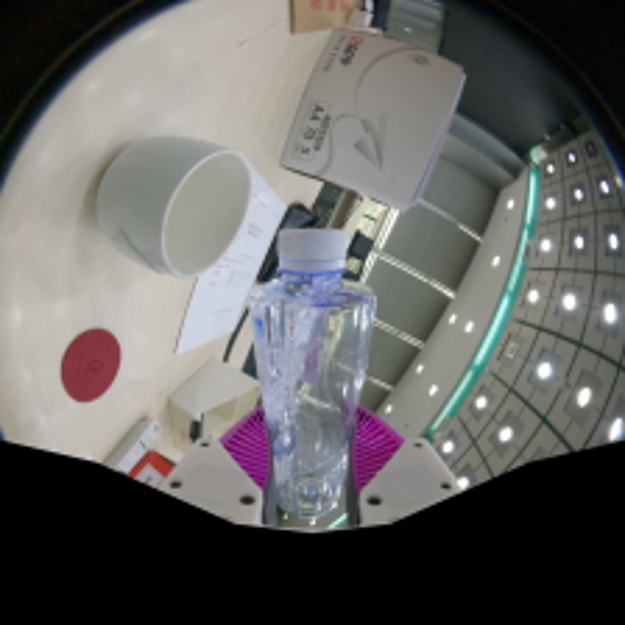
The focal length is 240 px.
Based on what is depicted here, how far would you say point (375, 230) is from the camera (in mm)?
4693

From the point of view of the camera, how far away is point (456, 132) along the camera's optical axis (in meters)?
2.733

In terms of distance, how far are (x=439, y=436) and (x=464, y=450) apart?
75.0 centimetres

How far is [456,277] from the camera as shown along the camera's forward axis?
459.6cm

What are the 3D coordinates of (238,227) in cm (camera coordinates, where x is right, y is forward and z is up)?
(-5.5, 16.4, 6.1)

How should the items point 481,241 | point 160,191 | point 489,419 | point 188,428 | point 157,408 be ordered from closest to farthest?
point 160,191, point 157,408, point 188,428, point 489,419, point 481,241

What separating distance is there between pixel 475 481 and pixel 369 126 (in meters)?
2.889

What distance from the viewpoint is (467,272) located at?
173.24 inches

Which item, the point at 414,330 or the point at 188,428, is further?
the point at 414,330

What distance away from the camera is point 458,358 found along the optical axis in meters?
3.412

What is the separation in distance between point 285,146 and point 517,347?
309.7cm

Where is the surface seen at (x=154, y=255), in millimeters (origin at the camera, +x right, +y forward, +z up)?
(-83, 105, 29)

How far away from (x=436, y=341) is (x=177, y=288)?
5.147 meters

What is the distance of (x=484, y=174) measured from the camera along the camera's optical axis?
3.378 metres

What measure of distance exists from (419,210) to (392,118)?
4.912 m

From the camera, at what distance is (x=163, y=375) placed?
0.314 metres

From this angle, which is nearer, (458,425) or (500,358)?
(500,358)

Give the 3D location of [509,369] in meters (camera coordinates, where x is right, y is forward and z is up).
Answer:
(2.285, 2.083, -0.685)

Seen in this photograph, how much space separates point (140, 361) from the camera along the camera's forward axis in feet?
0.813

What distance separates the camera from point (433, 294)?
190.44 inches

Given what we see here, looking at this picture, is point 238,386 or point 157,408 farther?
point 238,386

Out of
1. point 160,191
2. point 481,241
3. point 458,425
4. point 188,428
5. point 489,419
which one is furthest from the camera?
point 481,241

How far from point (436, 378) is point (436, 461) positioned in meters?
4.508
